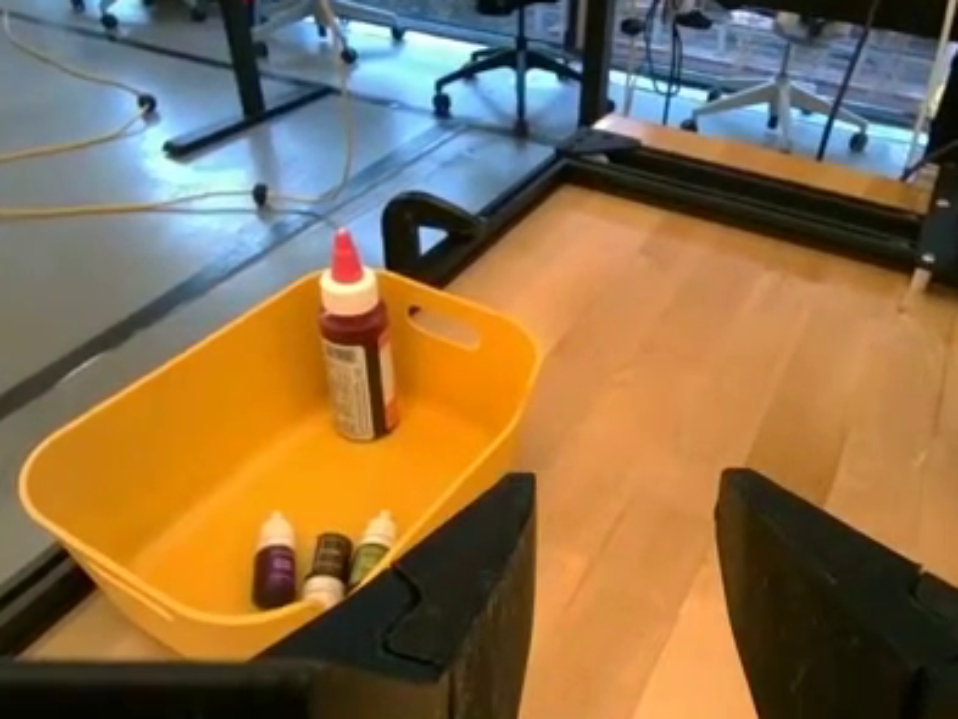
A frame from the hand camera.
The width of the red-capped bottle at pixel column 352, row 322 is 1.2 inches.
In camera coordinates, the red-capped bottle at pixel column 352, row 322 has a depth of 15.5 inches.
The yellow bin sits 15.3 inches from the camera.
Between the yellow bin at pixel column 205, row 449 and the red-capped bottle at pixel column 352, row 322, the distance is 3.7 inches.
